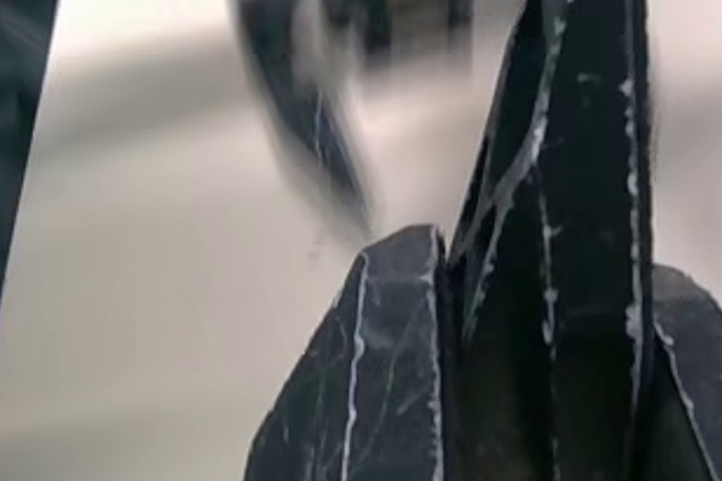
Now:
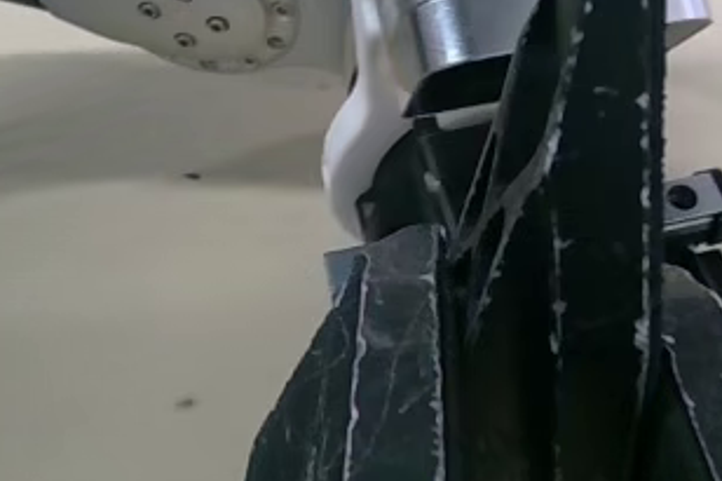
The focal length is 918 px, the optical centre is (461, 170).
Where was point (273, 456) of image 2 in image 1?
on the gripper
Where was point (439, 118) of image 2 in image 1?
hidden
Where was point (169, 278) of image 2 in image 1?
hidden
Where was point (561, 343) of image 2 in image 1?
on the gripper
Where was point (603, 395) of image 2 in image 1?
on the gripper
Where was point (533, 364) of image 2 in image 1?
on the gripper
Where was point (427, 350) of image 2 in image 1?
on the gripper
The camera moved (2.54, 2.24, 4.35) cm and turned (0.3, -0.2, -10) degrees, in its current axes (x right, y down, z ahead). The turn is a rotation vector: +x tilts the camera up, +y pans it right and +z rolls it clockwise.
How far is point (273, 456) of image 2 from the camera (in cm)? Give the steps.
Same point in image 1: it moves with the camera, so can't triangulate
Depth by eye ≈ 6.3 cm
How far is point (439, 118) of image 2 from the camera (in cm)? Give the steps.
Same point in image 1: hidden, so can't triangulate
Depth by eye ≈ 15.2 cm
